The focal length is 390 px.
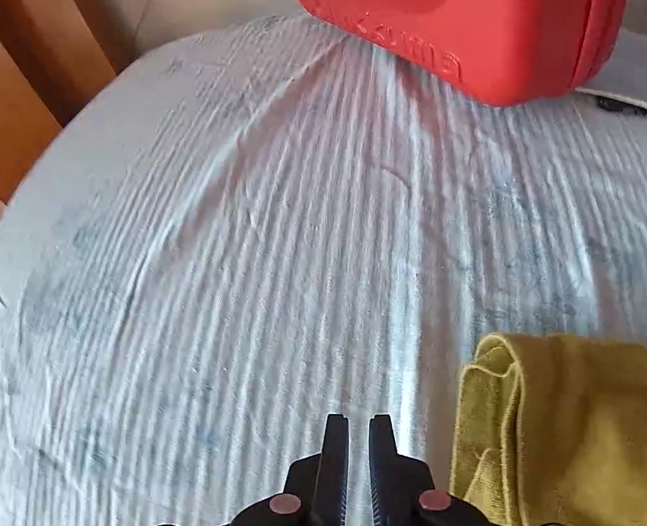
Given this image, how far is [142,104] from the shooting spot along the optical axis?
361mm

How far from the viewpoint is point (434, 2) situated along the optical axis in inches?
7.82

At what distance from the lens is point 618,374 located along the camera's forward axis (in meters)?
0.128

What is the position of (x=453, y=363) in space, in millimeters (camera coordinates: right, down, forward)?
(59, 45, 168)

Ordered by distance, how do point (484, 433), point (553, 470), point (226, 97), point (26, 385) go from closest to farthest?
point (553, 470)
point (484, 433)
point (26, 385)
point (226, 97)

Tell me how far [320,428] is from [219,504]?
62mm

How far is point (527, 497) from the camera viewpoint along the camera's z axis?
10.5 cm

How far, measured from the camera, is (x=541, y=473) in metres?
0.110

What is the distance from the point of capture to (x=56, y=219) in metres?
0.297

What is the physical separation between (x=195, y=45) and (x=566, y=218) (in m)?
0.446

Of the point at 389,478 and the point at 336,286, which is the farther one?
the point at 336,286

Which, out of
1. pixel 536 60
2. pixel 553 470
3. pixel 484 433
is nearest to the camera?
pixel 553 470

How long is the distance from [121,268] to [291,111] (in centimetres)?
16.9

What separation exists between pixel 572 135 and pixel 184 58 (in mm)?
407

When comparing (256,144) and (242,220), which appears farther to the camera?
(256,144)

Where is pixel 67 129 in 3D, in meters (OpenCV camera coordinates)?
(-0.318, -0.179, 0.395)

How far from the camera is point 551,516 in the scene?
0.329 feet

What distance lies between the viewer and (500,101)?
0.727ft

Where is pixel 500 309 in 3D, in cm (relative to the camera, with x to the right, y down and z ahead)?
(8.6, 2.1, 17.7)

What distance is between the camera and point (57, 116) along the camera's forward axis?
21.80 inches

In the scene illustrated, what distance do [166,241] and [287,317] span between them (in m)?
0.104

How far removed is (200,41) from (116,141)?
0.620ft

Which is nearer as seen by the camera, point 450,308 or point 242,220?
point 450,308
